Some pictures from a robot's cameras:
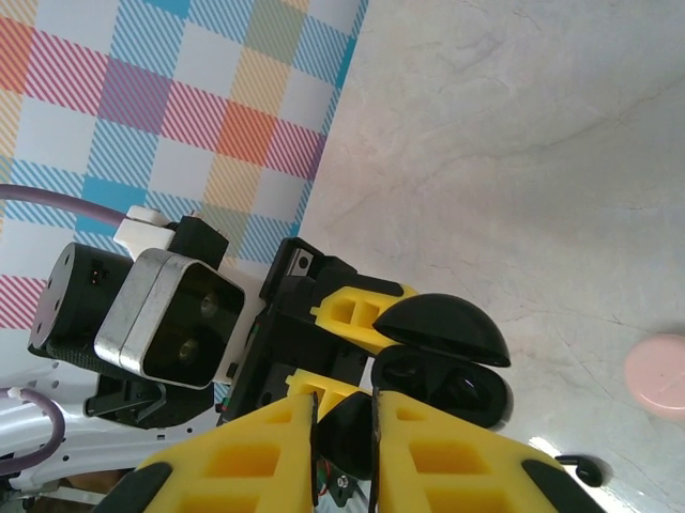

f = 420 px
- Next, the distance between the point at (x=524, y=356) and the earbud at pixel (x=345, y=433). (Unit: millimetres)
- About 300 mm.
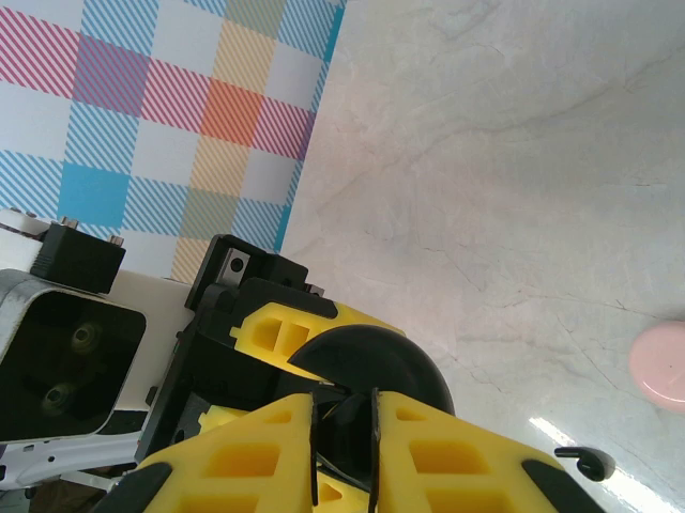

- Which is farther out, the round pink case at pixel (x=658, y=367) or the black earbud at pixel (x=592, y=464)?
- The black earbud.
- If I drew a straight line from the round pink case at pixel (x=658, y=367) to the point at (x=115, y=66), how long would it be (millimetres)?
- About 688 mm.
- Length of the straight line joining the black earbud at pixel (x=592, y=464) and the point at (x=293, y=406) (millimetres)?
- About 274 mm.
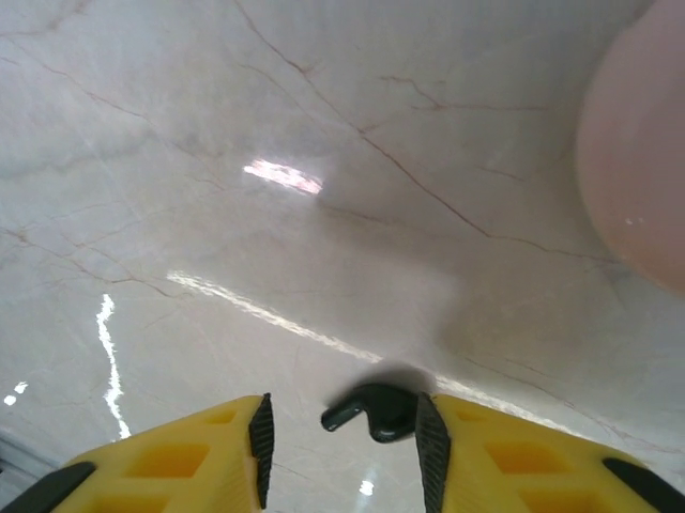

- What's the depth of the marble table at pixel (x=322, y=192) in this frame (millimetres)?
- About 86 mm.
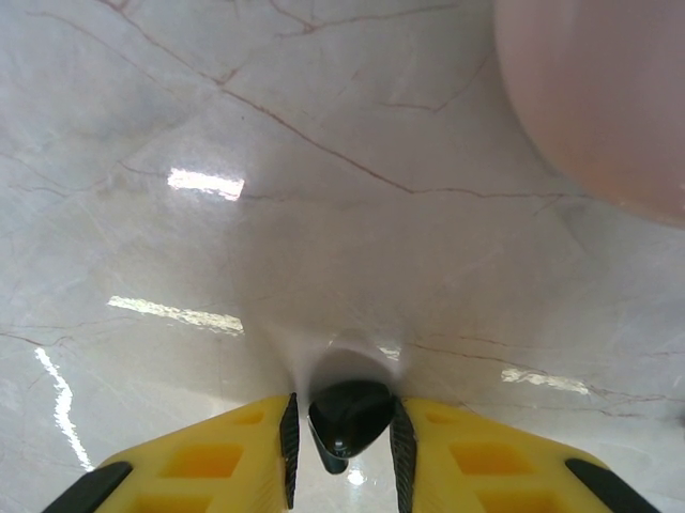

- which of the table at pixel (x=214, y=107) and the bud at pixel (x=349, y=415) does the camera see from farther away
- The bud.
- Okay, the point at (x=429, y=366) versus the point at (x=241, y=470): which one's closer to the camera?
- The point at (x=241, y=470).
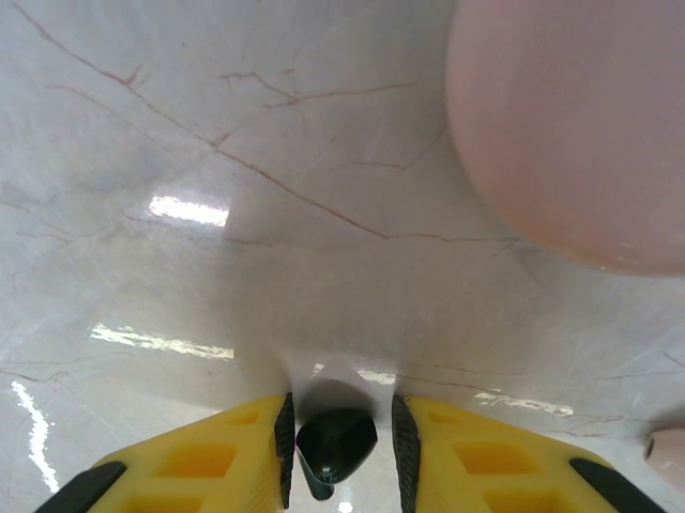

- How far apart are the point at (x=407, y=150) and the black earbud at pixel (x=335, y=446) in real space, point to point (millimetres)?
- About 61 mm.
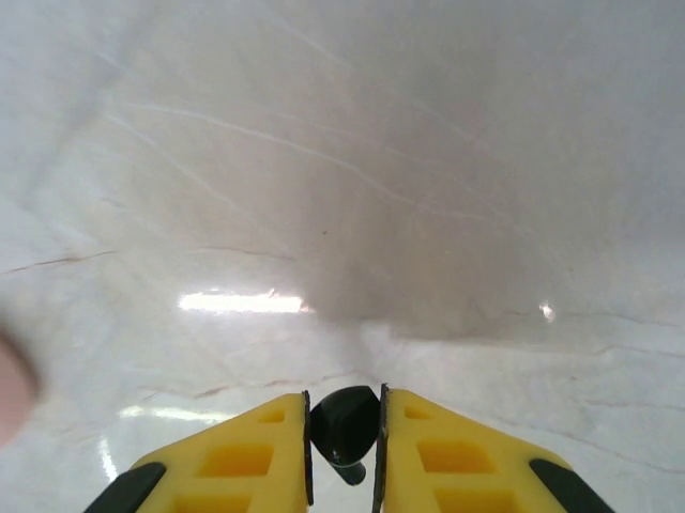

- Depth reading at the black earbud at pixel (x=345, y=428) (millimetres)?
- About 83 mm.
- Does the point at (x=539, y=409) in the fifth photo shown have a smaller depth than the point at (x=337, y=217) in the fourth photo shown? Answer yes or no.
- No.
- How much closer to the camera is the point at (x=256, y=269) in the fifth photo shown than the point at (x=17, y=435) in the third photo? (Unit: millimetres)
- 145 mm.
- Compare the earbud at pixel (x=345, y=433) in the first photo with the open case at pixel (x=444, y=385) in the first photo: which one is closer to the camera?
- The earbud.
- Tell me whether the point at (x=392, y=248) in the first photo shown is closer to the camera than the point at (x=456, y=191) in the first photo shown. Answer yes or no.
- No.
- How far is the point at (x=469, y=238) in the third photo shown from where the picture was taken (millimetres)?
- About 80 mm.
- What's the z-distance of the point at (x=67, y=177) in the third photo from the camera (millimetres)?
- About 107 mm.
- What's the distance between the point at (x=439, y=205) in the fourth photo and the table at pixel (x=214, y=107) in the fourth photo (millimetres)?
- About 35 mm.
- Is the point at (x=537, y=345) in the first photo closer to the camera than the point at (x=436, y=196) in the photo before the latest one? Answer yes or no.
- No.
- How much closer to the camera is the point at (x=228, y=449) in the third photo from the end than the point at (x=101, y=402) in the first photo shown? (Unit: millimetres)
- 236 mm.
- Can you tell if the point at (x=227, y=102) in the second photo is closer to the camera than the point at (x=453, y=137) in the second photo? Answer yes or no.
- No.
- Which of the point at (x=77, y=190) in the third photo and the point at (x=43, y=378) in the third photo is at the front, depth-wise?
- The point at (x=77, y=190) in the third photo.
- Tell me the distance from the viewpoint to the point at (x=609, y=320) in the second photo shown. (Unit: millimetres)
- About 274 mm.
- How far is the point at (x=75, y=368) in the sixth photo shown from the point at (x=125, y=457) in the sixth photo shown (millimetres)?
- About 39 mm.
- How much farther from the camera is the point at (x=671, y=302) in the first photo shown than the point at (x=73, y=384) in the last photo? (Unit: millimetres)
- 129 mm.
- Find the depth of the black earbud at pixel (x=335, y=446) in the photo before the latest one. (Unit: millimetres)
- About 86 mm.
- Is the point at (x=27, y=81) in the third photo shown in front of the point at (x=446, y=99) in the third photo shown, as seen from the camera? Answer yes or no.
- No.
